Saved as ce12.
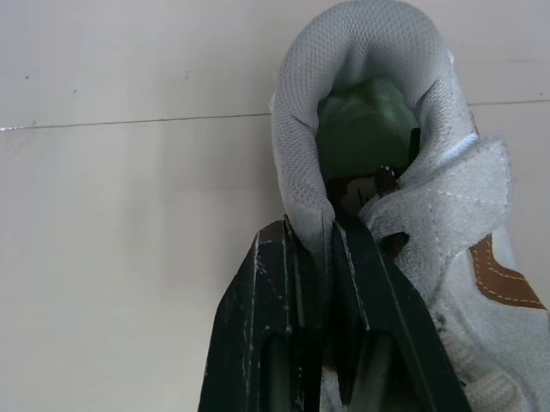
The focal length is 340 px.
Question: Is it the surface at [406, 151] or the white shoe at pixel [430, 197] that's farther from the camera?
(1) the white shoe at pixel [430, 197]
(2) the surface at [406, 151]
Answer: (2)

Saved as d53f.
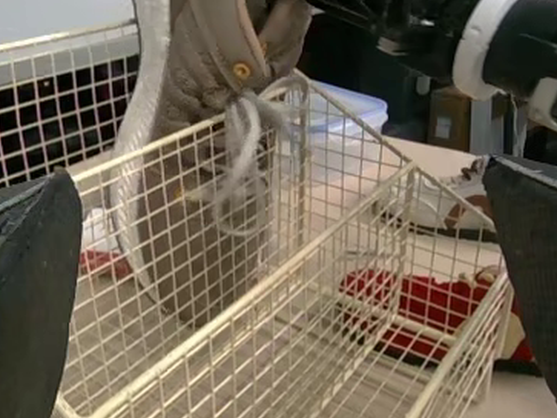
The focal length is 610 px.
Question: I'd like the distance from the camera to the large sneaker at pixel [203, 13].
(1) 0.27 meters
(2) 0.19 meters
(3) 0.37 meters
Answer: (1)

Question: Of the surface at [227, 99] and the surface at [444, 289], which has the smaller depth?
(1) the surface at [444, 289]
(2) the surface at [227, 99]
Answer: (2)

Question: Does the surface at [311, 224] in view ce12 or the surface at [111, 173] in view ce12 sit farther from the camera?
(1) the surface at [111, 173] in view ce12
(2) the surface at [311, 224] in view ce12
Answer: (1)

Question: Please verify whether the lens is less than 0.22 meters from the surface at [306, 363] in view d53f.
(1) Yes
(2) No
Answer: (2)

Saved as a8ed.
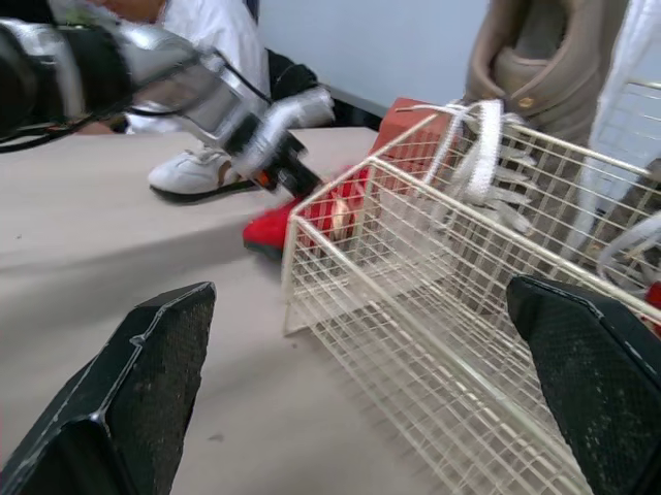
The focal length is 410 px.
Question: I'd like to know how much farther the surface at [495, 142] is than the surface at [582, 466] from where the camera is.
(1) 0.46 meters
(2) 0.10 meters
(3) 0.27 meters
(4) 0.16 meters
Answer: (4)

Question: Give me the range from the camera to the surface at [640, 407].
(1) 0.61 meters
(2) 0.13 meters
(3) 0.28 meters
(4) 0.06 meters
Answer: (4)

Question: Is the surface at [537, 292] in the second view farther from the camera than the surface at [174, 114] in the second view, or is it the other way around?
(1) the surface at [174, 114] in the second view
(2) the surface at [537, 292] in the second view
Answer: (1)

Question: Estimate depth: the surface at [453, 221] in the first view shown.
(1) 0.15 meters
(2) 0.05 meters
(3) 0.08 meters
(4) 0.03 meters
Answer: (3)

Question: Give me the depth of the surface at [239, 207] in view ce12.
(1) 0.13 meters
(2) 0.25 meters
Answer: (1)

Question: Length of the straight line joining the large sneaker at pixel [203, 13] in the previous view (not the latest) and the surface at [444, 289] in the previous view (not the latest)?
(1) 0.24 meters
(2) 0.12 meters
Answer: (1)

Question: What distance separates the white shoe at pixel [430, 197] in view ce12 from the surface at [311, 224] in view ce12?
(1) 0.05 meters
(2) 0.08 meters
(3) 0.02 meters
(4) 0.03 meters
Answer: (4)

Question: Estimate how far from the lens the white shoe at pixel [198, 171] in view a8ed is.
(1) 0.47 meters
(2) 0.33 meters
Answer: (1)

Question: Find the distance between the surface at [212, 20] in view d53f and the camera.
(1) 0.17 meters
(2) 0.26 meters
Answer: (2)

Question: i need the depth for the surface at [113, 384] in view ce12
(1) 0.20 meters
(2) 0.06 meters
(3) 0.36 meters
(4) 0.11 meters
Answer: (4)

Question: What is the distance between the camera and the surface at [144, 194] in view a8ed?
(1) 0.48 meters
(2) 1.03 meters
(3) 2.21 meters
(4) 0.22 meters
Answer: (1)

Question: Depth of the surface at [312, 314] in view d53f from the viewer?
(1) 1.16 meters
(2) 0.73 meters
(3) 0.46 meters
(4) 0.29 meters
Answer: (3)

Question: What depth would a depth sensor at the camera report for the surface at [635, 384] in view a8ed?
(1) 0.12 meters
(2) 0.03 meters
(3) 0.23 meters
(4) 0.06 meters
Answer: (4)

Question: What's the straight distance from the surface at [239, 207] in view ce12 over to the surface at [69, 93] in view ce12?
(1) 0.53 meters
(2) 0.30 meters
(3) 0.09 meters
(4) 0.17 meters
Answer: (3)

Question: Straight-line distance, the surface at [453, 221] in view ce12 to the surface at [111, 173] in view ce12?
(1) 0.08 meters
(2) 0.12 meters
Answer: (2)

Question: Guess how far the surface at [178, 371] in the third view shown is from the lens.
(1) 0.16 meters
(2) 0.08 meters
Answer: (2)

